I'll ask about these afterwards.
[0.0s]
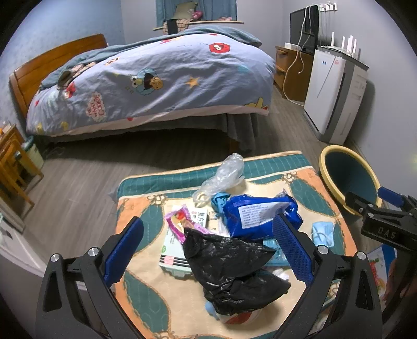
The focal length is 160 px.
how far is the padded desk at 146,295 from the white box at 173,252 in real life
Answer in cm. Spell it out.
Ten centimetres.
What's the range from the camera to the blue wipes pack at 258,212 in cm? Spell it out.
Twenty-four centimetres.
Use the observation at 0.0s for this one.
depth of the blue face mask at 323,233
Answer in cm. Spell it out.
Twenty-three centimetres.
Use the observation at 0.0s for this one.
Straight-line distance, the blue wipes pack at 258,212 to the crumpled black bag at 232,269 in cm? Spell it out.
Eleven centimetres.
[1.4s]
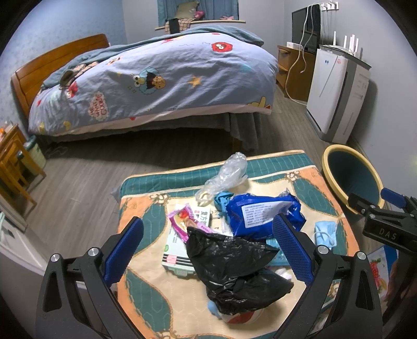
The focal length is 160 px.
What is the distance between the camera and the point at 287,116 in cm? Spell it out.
One hundred three centimetres.
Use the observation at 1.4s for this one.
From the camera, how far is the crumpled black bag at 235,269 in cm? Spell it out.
Sixteen centimetres.
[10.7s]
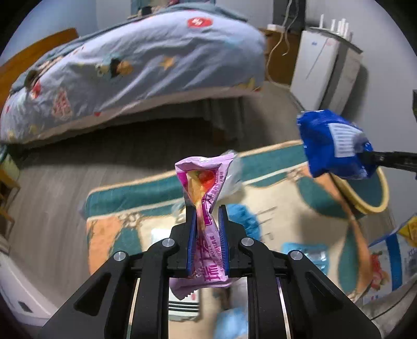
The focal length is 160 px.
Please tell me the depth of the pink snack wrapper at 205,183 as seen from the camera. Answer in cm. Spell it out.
Twelve centimetres.
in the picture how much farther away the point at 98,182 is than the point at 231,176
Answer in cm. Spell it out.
Thirty-one centimetres.
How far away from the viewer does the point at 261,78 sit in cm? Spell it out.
Thirty-seven centimetres.
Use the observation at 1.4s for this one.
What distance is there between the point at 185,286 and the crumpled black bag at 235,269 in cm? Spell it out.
Thirteen centimetres.
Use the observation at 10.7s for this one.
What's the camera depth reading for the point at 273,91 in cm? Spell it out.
One hundred seven centimetres.
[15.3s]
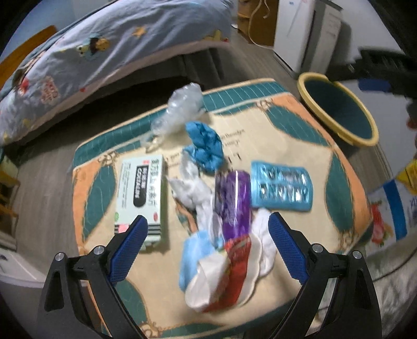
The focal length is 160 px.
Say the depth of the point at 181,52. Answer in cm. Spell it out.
Thirty-eight centimetres.
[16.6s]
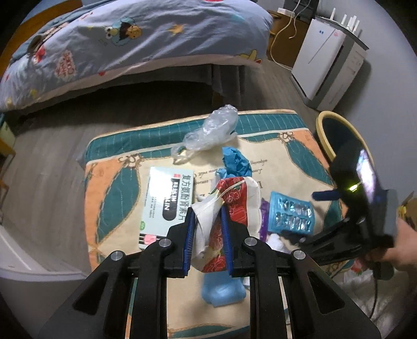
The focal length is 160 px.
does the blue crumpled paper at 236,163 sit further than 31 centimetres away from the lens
Nope.
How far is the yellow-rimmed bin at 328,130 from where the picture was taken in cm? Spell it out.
Forty-one centimetres.
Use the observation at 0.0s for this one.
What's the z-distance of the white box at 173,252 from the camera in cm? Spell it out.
Twenty-five centimetres.
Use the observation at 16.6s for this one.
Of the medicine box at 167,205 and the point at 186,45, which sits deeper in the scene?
The point at 186,45.
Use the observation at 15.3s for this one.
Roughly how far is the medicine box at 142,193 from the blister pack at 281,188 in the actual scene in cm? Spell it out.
Nineteen centimetres.
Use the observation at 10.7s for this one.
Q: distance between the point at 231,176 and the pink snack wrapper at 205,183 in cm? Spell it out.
Thirteen centimetres.
